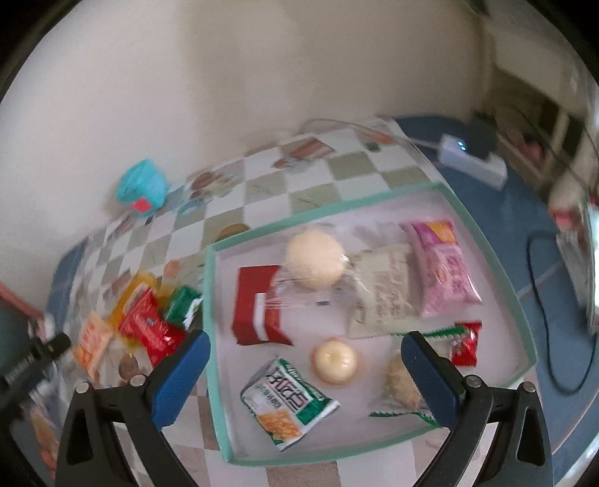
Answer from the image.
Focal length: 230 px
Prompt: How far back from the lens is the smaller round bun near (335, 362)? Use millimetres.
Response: 156 mm.

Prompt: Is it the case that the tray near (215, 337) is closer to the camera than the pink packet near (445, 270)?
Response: Nope.

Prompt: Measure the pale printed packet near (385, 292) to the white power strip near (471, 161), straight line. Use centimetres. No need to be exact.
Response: 26 cm.

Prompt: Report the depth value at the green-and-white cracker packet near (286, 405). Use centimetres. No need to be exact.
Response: 15 cm.

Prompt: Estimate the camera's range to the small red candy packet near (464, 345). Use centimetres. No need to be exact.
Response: 15 cm.

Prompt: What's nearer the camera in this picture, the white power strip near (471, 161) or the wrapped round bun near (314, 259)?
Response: The wrapped round bun.

